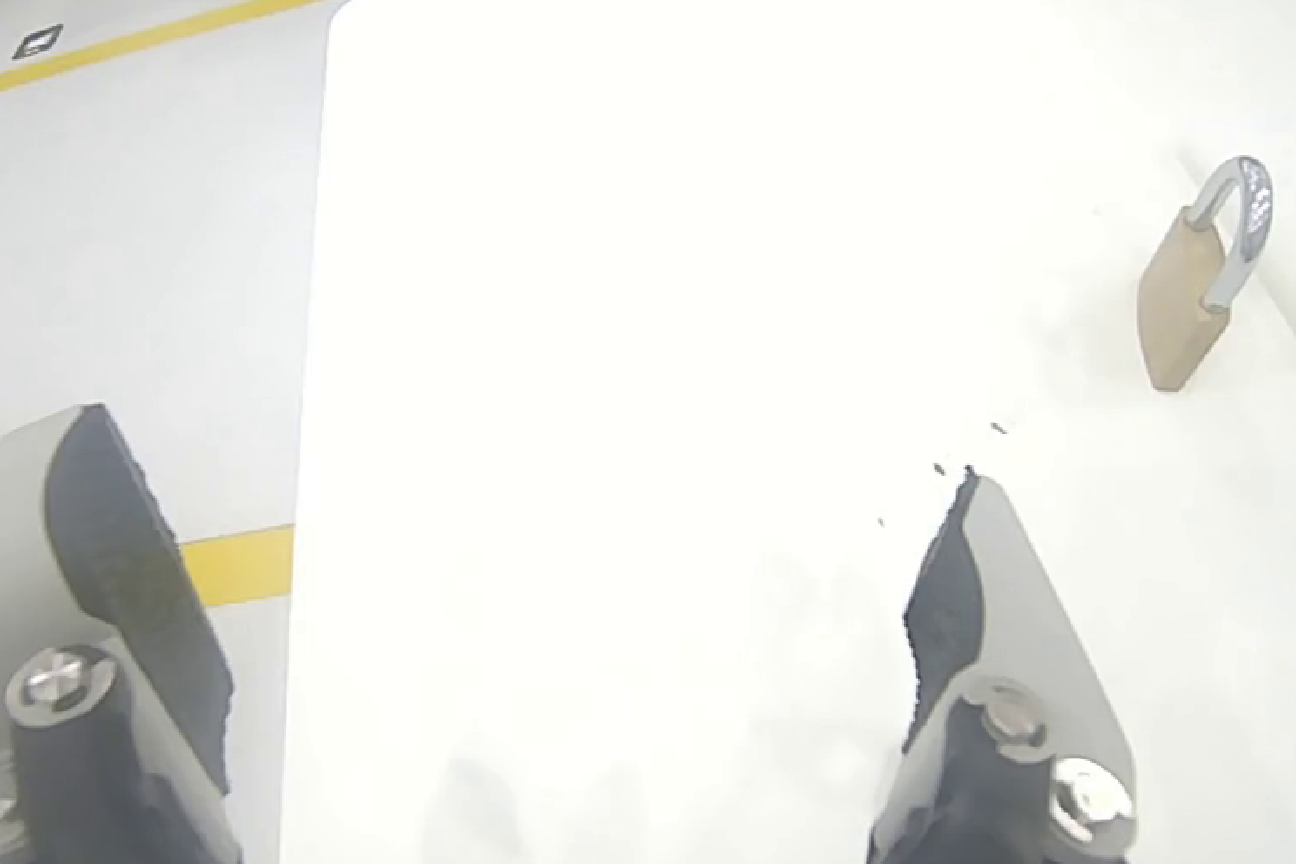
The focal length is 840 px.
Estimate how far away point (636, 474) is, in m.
0.274
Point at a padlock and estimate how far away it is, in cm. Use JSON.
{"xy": [1188, 288], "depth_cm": 26.2}
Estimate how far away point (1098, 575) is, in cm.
23.3
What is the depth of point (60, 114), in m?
1.992
